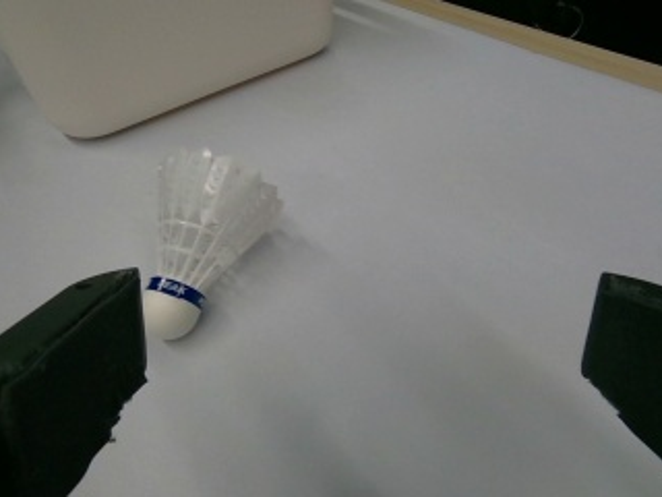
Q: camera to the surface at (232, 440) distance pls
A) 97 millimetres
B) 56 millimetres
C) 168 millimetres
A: C
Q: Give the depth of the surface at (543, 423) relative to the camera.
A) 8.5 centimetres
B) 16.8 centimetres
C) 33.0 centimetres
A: B
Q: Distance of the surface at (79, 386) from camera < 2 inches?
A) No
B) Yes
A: A
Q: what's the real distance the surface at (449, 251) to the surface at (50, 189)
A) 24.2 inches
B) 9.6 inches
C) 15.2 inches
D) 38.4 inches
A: B
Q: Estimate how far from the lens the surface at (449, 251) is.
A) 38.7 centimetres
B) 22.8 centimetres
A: B
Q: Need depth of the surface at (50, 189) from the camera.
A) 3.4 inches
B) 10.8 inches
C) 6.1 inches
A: B
